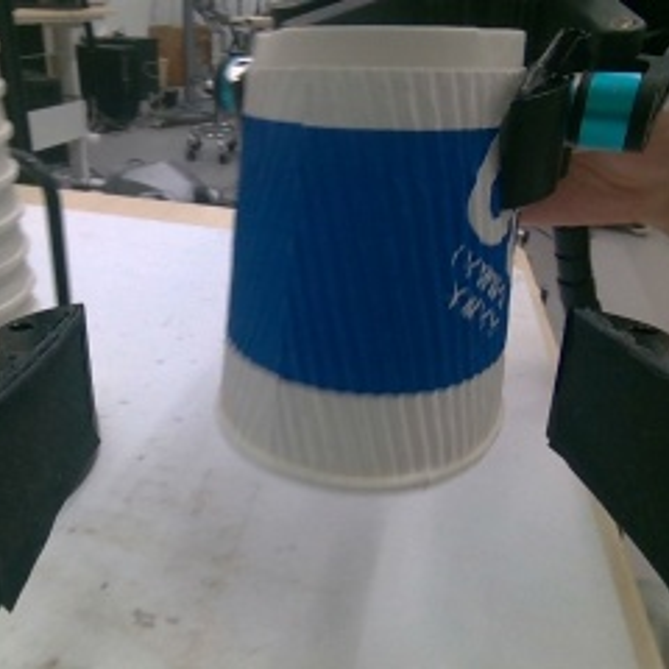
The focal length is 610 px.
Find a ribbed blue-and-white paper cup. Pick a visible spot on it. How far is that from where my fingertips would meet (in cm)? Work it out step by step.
Where the fingertips would meet: pixel (319, 374), depth ≈ 11.4 cm
Ribbed blue-and-white paper cup: pixel (360, 402), depth ≈ 12.6 cm
Forward = object depth - fingertip depth = 12.6 - 11.4 = 1.2 cm
Right of the fingertips ≈ 1.0 cm
Down from the fingertips ≈ 0.7 cm
Distance = √(forward² + right² + down²) = √(1.2² + 1.0² + 0.7²) = 1.7 cm
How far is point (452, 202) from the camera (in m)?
0.112
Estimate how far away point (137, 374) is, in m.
0.337
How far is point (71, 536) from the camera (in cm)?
23.7
